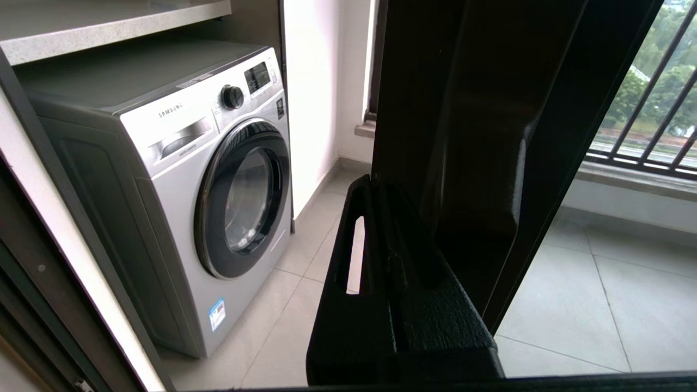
Prompt: Is the gap between the camera and pixel 692,339 smaller than 2 metres?
Response: Yes.

Prompt: More than 0.43 metres between the camera and pixel 66,140?
Response: Yes.

Prompt: Need the closer of pixel 73,69 and pixel 213,37 to the camera.
Response: Pixel 73,69.

